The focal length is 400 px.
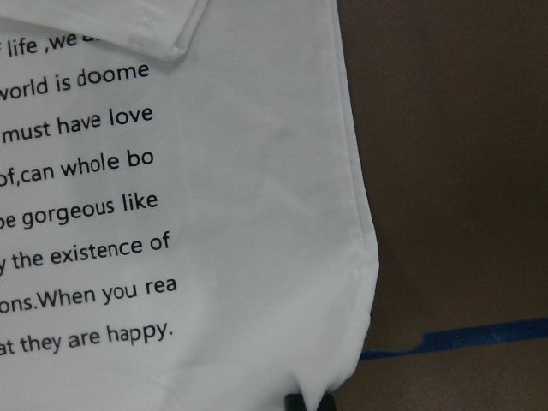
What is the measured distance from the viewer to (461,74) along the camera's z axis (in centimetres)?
20.0

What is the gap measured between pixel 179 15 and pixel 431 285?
18.9 centimetres

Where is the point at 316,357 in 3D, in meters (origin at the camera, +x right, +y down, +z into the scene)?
(0.019, 0.070, 0.180)

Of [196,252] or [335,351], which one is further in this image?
[196,252]

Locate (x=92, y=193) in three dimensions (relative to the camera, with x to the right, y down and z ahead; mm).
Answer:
(-96, -6, 208)

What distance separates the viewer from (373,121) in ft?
0.664

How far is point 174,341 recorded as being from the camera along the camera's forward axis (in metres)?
0.205

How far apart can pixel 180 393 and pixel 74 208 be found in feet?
0.365

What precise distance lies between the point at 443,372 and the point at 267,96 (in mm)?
166

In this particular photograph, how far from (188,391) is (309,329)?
73mm

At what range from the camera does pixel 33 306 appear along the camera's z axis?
8.28 inches

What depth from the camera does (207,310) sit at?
0.204 m

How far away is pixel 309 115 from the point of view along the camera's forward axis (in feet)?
0.664

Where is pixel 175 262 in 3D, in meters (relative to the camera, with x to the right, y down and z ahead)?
(-0.052, 0.030, 0.205)

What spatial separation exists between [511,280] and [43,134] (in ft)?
0.833

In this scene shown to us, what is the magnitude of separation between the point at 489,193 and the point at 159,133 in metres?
0.171

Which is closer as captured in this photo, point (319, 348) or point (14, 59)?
point (319, 348)

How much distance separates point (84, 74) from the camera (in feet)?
0.684

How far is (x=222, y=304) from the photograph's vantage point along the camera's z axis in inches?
8.02

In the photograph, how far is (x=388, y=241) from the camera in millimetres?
202

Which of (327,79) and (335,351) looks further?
(327,79)
